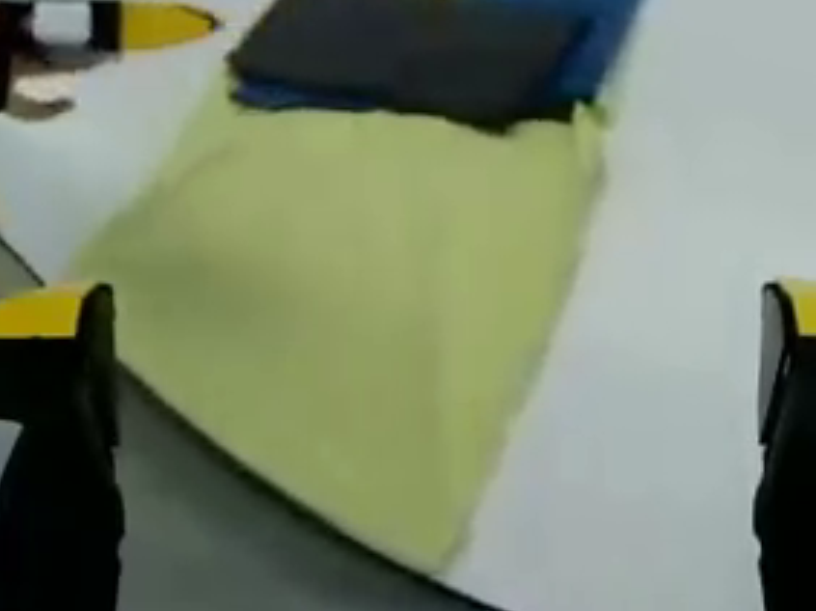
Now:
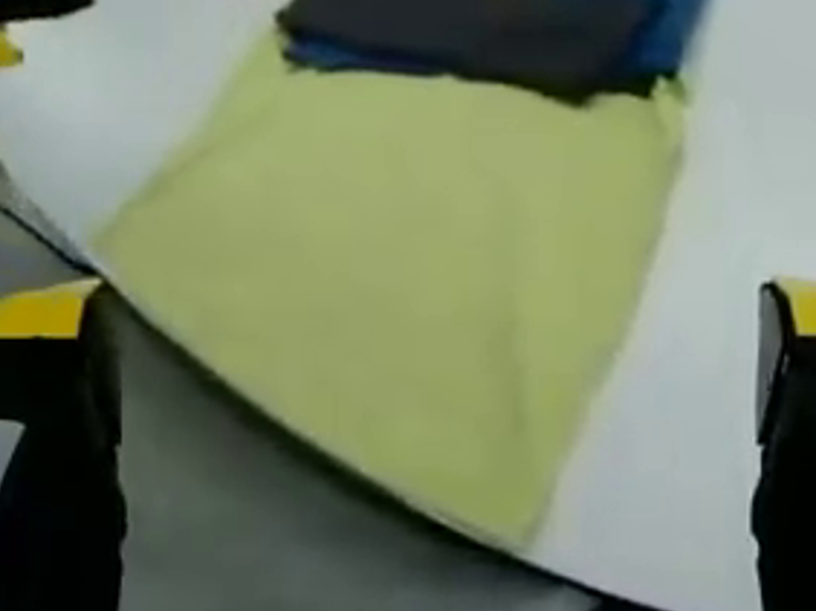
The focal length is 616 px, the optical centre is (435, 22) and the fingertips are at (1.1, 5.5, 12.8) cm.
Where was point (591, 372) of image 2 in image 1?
[510, 398]
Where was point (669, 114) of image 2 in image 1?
[587, 139]
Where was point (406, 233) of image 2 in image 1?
[338, 266]
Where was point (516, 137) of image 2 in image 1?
[442, 168]
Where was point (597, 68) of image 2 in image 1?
[519, 96]
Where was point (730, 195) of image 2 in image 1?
[651, 216]
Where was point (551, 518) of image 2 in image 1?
[469, 542]
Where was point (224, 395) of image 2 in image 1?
[182, 427]
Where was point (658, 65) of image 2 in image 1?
[577, 90]
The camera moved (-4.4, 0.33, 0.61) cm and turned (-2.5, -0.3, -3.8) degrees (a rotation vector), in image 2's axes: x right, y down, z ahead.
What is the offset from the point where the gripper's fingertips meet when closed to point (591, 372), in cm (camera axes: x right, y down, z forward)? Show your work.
In image 1: (510, 398)
Lens distortion: too large to triangulate
Depth by eye ~ 22.2 cm
Right of the camera ~ 6.6 cm
Down from the camera ~ 14.7 cm
Offset = (right, down, depth) - fingertips = (6.6, 14.7, 22.2) - (1.1, 5.5, 12.8) = (5.5, 9.2, 9.4) cm
Between the fingers? no
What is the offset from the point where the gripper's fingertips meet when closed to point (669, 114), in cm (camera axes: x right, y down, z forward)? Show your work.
In image 1: (587, 139)
Lens distortion: too large to triangulate
Depth by eye ~ 30.0 cm
Right of the camera ~ 12.1 cm
Down from the camera ~ 4.8 cm
Offset = (right, down, depth) - fingertips = (12.1, 4.8, 30.0) - (1.1, 5.5, 12.8) = (11.0, -0.7, 17.2) cm
Between the fingers? no
